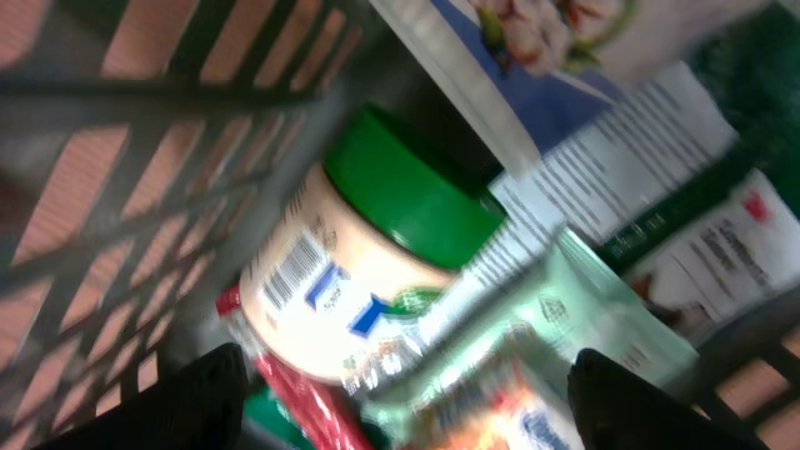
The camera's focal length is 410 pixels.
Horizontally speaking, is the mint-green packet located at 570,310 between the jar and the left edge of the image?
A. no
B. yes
A
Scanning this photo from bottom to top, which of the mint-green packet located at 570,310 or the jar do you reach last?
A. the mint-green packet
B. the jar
B
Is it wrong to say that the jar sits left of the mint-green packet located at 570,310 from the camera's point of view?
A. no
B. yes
A
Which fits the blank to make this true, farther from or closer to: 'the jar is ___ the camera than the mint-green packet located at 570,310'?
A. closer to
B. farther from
A
